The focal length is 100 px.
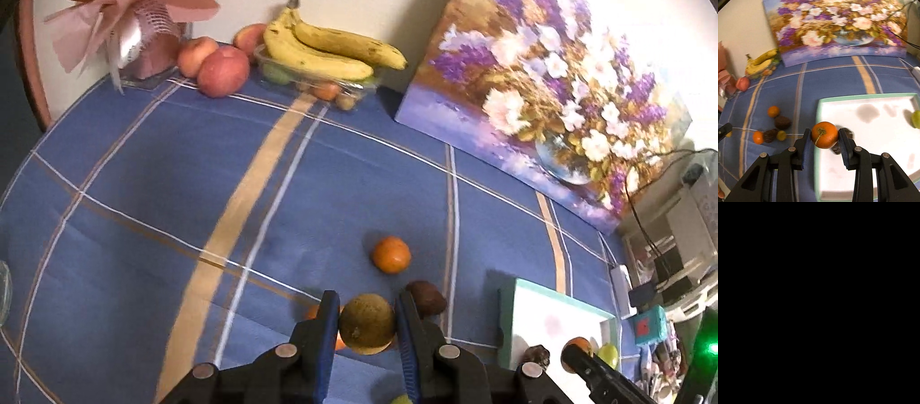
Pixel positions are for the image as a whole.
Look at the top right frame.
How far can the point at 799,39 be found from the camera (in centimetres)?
31.2

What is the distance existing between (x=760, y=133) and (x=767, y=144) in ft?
0.12

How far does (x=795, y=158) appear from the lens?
0.219 ft

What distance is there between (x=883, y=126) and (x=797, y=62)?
390mm

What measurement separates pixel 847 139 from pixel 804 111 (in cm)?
17.7

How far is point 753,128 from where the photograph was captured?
0.26 m

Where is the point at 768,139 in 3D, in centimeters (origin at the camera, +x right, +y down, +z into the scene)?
(-13.2, 9.6, 20.6)

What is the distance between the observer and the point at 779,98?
298 mm

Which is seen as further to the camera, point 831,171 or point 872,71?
point 872,71

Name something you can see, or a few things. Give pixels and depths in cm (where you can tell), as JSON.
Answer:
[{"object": "dark fruit", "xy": [849, 132], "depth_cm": 16.7}, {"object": "orange", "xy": [825, 134], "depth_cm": 10.4}, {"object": "green fruit", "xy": [918, 119]}, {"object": "white tray", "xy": [870, 96], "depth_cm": 20.4}]

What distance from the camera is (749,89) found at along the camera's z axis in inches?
15.78

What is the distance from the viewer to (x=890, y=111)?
0.635 ft

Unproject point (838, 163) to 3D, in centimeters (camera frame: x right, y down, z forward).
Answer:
(3.9, 12.7, 16.2)

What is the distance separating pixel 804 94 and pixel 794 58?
198mm

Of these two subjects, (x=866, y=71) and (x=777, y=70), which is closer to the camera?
(x=866, y=71)

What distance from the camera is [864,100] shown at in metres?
0.22

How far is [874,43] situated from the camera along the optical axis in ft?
0.95
